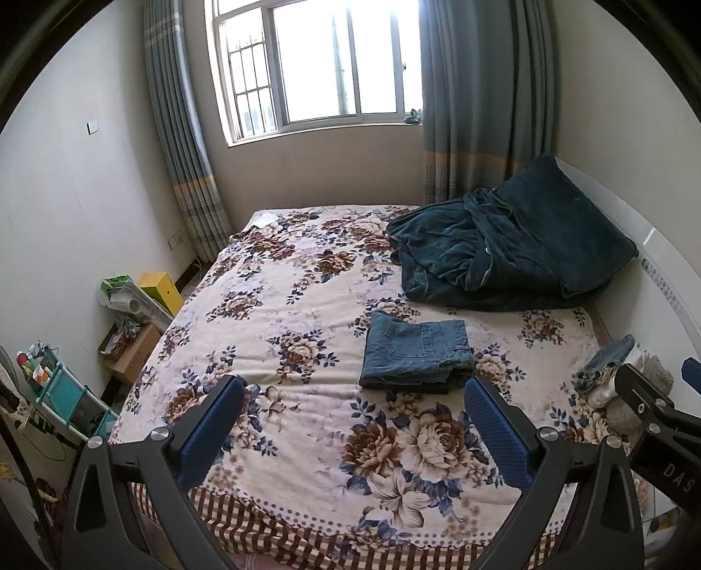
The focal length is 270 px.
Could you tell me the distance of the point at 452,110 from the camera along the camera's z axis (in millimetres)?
1203

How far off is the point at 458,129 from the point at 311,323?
1.351 meters

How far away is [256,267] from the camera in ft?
3.913

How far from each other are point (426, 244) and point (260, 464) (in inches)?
37.93

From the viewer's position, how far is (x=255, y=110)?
1.636 metres

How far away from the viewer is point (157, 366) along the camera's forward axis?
2.635ft

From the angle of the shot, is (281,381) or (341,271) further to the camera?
(341,271)

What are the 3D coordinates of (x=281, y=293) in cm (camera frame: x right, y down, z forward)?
(-26.8, 3.3, 102.7)

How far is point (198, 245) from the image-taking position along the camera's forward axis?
205.5cm

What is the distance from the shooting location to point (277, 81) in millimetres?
1401

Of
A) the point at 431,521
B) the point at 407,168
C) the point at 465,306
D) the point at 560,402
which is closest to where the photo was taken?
the point at 431,521

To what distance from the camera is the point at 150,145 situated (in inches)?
55.54

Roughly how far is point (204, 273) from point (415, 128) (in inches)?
78.51

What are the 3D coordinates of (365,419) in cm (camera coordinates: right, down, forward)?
(3.7, 34.3, 62.4)

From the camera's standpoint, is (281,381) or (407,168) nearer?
(281,381)

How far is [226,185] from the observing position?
1831 millimetres

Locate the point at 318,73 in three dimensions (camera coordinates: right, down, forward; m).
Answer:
(-0.217, -1.428, 1.381)

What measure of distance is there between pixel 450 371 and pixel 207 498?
2.369ft

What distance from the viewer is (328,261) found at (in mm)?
1160

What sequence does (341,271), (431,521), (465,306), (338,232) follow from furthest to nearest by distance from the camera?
(338,232) → (341,271) → (465,306) → (431,521)

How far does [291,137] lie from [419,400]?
1670 mm

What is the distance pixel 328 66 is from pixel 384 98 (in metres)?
0.437
